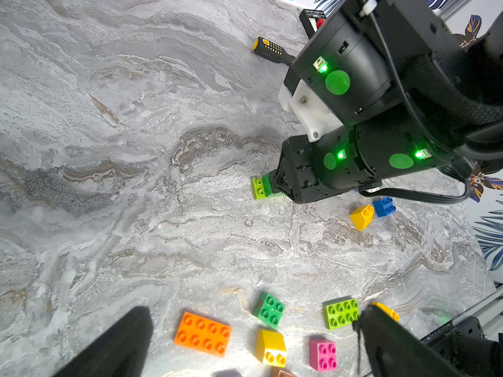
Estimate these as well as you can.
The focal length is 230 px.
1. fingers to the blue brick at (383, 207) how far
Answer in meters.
0.428
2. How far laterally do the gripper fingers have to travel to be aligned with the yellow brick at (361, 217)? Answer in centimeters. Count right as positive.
18.9
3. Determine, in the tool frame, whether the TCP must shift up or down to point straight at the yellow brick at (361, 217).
down
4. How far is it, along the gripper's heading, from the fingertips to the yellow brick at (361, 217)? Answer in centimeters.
28.5
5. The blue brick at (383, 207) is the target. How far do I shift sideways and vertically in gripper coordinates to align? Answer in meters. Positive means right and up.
(0.248, -0.139)
